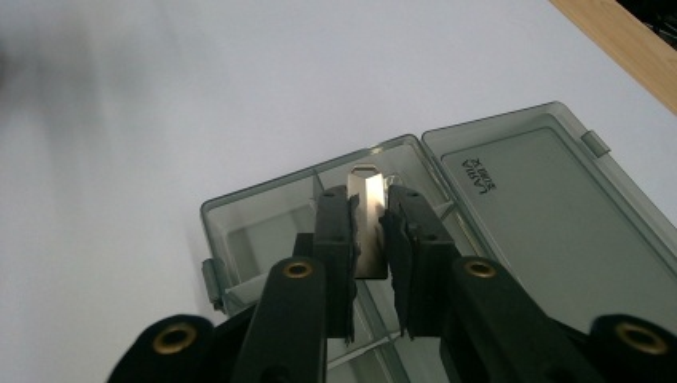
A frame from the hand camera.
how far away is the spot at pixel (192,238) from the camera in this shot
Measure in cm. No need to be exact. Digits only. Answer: 22
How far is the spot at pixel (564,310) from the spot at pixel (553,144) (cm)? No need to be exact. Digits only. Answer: 12
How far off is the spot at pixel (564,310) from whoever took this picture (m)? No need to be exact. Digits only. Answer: 0.20
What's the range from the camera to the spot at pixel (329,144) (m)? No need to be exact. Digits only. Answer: 0.25
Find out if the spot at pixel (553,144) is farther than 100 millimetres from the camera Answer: yes
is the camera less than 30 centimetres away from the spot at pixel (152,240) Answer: yes
